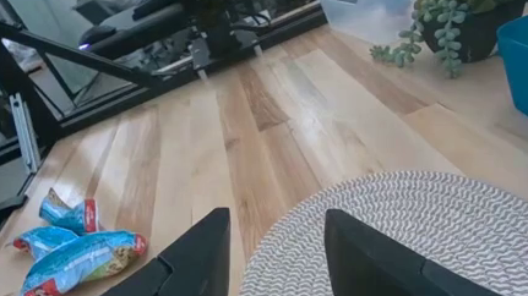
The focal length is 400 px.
According to the wrist camera, the round woven disc @ x=468, y=225 sits relative to the claw's center line at 2.7 in down.
The round woven disc @ x=468, y=225 appears at a camera distance of 9.5 in.
Lining my fingers up with the round woven disc @ x=468, y=225 takes a sideways move of 5.1 in right.
